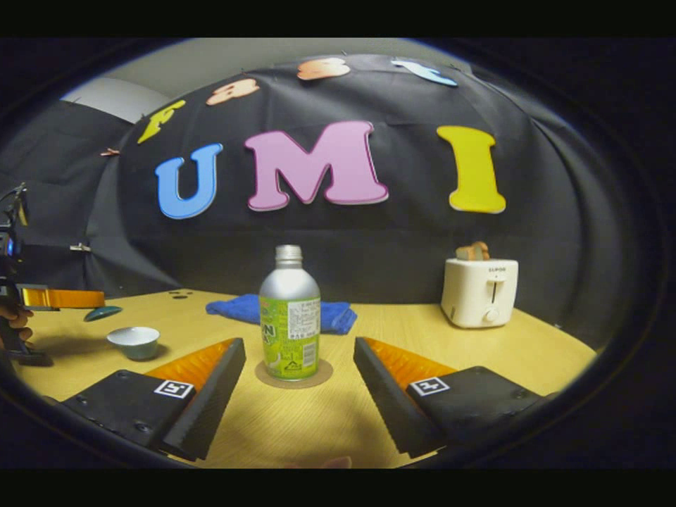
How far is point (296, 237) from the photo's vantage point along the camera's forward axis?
0.584 m

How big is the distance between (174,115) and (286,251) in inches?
34.06

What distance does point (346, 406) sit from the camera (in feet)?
0.640

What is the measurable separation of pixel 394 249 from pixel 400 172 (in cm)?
22.3

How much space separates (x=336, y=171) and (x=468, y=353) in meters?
0.525

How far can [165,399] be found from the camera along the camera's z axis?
0.051m

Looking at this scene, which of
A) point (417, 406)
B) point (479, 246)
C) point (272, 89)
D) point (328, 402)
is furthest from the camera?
point (272, 89)

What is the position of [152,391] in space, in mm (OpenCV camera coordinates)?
(-74, 68, 52)

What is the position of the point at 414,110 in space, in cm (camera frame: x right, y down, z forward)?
(23.7, -44.7, 48.2)

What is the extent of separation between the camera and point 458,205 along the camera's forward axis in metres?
0.514

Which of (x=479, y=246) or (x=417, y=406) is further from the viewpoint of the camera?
(x=479, y=246)

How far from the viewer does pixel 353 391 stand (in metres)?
0.225

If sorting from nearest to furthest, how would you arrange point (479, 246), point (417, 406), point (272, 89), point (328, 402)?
point (417, 406) → point (328, 402) → point (479, 246) → point (272, 89)

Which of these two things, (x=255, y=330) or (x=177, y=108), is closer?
(x=255, y=330)

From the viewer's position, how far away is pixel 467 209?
1.677 ft

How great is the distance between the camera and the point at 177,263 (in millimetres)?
650

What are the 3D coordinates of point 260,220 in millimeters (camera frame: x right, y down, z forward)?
(-211, -104, 584)

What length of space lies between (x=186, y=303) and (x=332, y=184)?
0.589m

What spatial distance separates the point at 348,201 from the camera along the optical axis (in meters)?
0.547

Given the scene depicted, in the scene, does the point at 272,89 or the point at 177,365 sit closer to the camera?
the point at 177,365

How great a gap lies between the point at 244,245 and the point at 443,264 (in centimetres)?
55.8

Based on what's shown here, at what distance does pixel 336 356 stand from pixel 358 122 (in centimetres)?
60.9

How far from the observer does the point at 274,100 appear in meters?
0.514
